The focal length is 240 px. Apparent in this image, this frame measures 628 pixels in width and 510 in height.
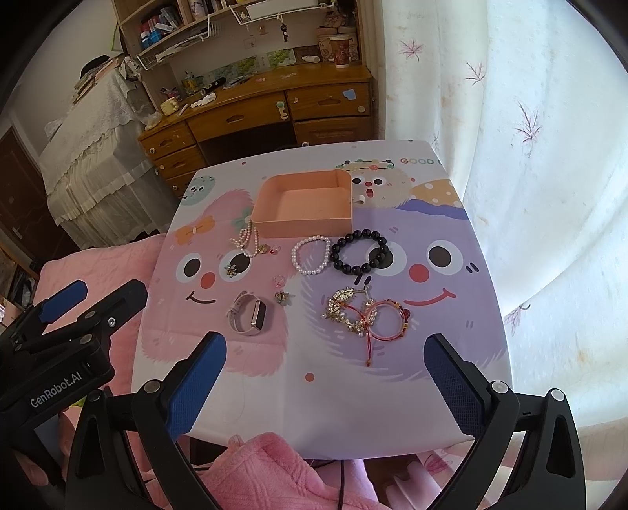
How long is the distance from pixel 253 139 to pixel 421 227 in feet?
3.430

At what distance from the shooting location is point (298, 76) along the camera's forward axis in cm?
83.7

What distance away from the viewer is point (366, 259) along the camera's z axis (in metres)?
0.398

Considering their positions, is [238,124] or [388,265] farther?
[238,124]

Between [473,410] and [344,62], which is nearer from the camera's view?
[473,410]

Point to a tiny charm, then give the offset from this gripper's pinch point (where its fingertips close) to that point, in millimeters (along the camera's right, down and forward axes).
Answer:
(283, 297), offset (-65, 9, 252)

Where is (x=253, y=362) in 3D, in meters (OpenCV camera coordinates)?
(-0.107, 0.142, 0.339)

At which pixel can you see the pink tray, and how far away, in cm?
(302, 208), 47.4 cm

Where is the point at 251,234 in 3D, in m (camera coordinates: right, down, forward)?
(-0.144, -0.069, 0.464)

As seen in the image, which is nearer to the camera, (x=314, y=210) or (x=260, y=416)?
(x=260, y=416)

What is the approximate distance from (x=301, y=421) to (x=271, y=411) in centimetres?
4.6

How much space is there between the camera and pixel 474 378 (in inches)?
2.77

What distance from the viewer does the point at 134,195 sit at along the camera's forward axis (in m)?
1.157

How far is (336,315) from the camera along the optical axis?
35.3cm

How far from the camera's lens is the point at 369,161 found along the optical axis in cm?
52.8

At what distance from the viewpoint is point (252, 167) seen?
58.4cm

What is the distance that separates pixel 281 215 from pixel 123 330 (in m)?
0.624

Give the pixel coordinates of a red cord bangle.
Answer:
[387, 318]

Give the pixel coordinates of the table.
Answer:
[314, 396]

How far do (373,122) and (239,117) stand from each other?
602 millimetres

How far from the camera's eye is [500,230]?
0.304 metres
